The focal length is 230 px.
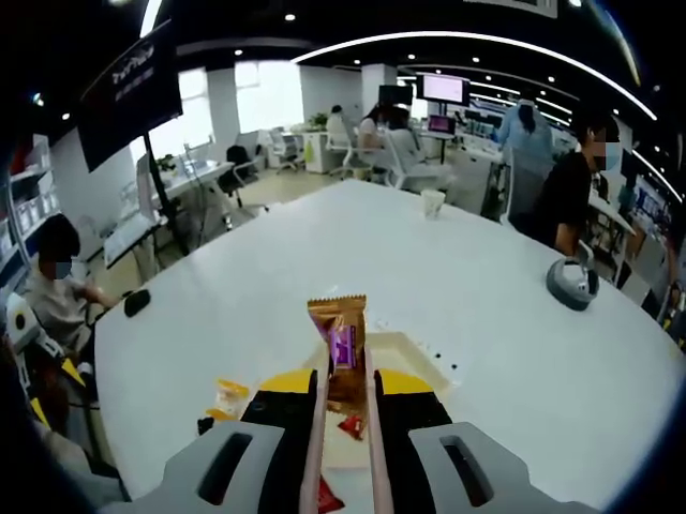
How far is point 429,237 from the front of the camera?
23.57 inches

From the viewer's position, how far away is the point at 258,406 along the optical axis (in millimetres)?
66

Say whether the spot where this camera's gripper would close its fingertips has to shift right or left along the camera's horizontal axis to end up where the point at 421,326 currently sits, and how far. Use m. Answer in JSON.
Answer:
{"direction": "right", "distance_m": 0.120}

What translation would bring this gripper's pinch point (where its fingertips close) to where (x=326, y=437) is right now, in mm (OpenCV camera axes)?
(-38, 166, 102)

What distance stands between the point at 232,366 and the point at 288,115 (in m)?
5.514

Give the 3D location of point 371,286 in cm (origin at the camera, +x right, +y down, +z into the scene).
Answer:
(5.0, 4.4, 45.7)

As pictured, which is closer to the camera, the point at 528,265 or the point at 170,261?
the point at 528,265

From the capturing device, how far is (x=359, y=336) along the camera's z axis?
0.135 meters

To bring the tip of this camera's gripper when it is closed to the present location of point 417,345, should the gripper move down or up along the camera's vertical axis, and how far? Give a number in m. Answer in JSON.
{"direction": "down", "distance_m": 0.063}

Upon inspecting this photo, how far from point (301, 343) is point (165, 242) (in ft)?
9.632

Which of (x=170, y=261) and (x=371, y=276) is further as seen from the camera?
(x=170, y=261)

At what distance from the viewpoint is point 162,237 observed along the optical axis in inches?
85.23

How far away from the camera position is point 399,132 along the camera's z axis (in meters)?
1.577

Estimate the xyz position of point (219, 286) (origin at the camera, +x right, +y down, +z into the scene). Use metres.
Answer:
(-0.297, 0.050, 0.469)

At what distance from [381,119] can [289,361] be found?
238.4 centimetres

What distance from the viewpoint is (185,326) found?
0.375 metres

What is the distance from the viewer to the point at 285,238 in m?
0.619

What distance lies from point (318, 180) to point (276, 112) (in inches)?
95.70

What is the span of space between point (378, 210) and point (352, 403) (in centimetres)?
67.8

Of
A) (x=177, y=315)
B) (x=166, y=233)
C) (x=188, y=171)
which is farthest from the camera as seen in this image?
(x=166, y=233)

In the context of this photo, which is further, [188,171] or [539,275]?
[188,171]

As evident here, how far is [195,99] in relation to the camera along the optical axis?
2.696m

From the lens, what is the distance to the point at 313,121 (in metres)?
3.519

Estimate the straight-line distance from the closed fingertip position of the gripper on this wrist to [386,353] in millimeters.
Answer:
222

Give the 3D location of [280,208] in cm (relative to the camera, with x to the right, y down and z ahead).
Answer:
(-24.3, -20.7, 78.9)

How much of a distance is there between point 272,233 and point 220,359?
1.339ft

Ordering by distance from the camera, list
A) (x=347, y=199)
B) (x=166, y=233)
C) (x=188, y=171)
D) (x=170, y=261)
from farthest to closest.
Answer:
(x=166, y=233), (x=170, y=261), (x=188, y=171), (x=347, y=199)
